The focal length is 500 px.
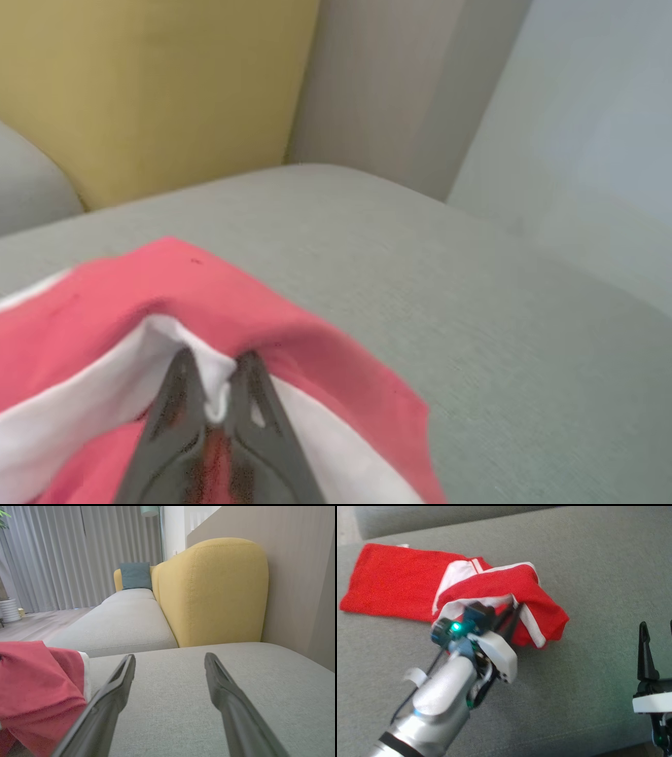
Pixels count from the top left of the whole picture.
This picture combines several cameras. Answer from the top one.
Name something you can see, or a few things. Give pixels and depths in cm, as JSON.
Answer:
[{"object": "pale wall", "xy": [669, 112], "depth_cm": 78.4}]

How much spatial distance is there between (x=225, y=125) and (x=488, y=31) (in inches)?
14.57

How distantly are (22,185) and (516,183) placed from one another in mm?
736

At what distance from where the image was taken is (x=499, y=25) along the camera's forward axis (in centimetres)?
77.2

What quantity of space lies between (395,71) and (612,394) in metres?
0.478

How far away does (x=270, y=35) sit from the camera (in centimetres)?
63.0

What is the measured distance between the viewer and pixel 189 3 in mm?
522

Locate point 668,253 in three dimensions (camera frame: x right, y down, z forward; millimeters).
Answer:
(463, 7, 830)

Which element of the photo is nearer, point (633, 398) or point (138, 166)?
point (633, 398)

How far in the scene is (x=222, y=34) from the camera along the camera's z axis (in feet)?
1.860

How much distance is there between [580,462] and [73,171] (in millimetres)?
591

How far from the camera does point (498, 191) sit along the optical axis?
92.1 centimetres

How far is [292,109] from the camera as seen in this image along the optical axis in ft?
2.424

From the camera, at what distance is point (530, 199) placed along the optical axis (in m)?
0.898

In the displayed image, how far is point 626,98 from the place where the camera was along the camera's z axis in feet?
2.647

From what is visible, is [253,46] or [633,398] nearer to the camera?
[633,398]

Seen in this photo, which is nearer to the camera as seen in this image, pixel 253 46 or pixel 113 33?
pixel 113 33

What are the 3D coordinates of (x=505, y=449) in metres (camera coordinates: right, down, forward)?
(0.094, 0.112, 0.300)
